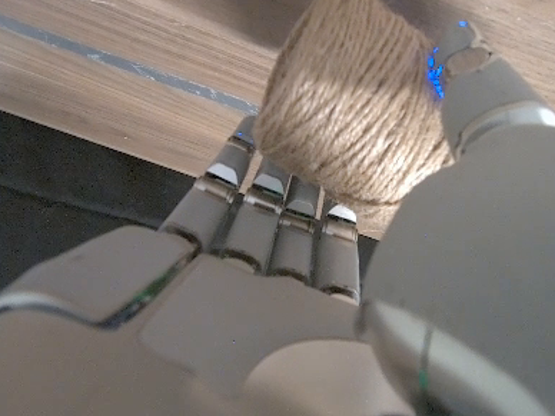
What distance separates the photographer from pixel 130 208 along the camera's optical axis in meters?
0.560

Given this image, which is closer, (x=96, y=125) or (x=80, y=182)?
(x=96, y=125)

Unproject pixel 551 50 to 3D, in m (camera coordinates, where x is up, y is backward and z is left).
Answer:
(0.079, -0.156, -0.148)

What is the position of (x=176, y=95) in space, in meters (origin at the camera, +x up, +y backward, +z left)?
(0.105, -0.331, 0.099)

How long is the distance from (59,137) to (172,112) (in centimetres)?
33.6

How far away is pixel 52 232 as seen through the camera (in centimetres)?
55.4

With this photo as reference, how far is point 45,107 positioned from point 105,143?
0.086m

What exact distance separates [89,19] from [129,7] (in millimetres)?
52

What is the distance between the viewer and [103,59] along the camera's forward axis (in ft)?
1.037

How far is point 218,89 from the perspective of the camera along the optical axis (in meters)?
0.296

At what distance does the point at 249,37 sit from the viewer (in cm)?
22.6

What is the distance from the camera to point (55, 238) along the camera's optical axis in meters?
0.552

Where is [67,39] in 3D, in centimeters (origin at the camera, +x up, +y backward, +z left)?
(14.1, -30.8, 18.7)

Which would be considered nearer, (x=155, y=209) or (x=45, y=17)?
(x=45, y=17)

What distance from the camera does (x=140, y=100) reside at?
1.208ft

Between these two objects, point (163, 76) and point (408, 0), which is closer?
point (408, 0)

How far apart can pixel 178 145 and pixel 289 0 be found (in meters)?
0.299

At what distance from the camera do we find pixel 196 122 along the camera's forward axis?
0.368 meters

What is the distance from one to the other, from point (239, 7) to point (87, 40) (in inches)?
6.74

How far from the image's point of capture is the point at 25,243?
1.807 ft

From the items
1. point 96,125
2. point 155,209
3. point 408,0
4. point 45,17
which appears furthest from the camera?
point 155,209

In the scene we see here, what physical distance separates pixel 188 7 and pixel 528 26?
0.675ft

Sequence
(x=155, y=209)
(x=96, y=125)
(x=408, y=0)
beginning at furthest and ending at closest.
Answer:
(x=155, y=209) → (x=96, y=125) → (x=408, y=0)
